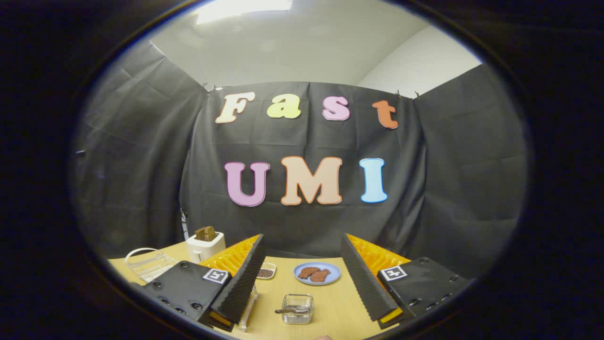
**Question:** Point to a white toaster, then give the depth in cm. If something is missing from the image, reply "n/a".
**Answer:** column 205, row 245, 46 centimetres

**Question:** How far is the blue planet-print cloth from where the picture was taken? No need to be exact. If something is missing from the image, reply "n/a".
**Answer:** n/a

